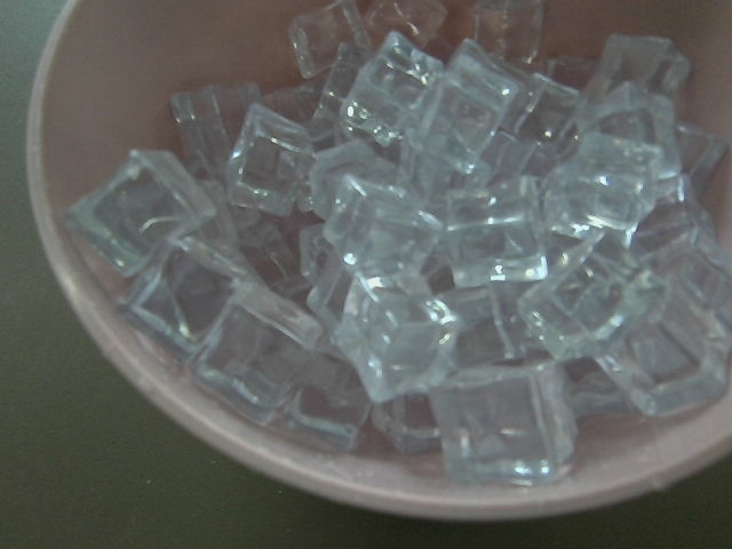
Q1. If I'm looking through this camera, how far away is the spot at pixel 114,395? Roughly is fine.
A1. 20 cm

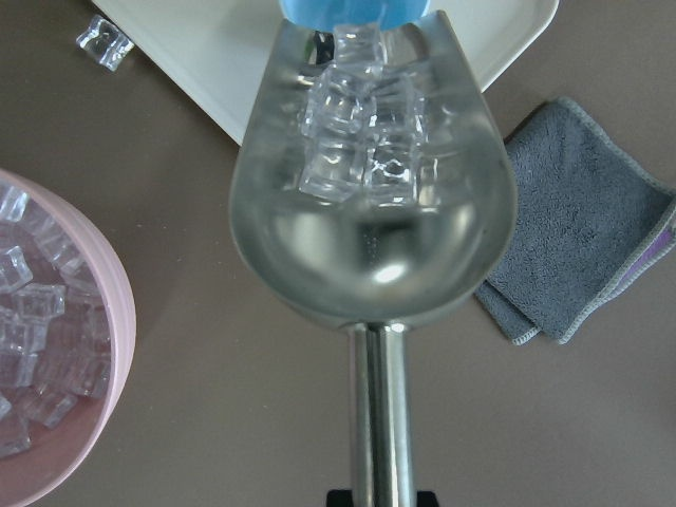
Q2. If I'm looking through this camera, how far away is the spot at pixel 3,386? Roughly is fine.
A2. 31 cm

